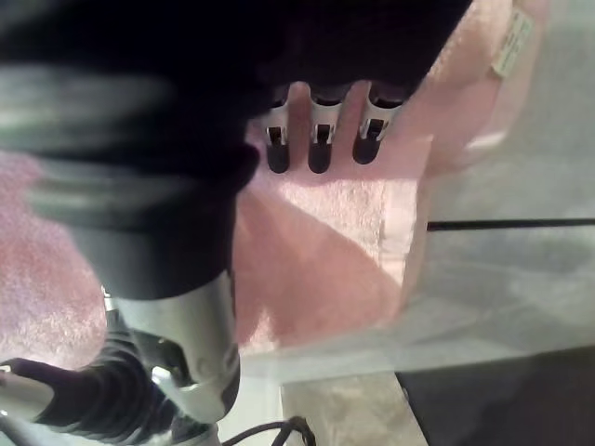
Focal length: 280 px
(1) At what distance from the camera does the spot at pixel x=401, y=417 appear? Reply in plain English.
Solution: 35.2 centimeters, roughly.
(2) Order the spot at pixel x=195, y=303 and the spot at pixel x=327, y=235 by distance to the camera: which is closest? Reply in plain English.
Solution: The spot at pixel x=195, y=303.
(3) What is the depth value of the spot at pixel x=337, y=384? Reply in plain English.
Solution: It's roughly 37.3 centimeters from the lens.
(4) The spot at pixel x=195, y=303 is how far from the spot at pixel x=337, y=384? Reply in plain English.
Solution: About 36.7 centimeters apart.
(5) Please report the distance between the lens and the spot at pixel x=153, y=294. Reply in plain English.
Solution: About 6.4 centimeters.
